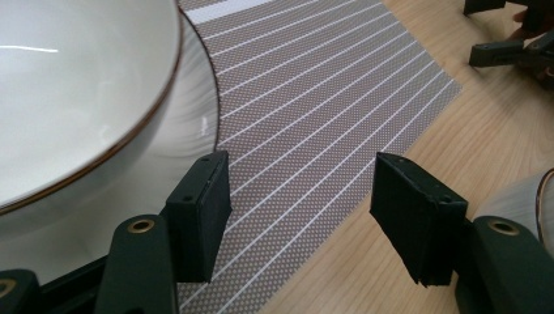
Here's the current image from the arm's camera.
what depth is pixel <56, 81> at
0.131 meters.

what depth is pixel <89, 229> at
0.111 meters.

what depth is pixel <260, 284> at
0.135 meters.

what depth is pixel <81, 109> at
0.131 meters.

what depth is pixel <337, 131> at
0.190 meters.

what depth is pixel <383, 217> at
0.093 meters.

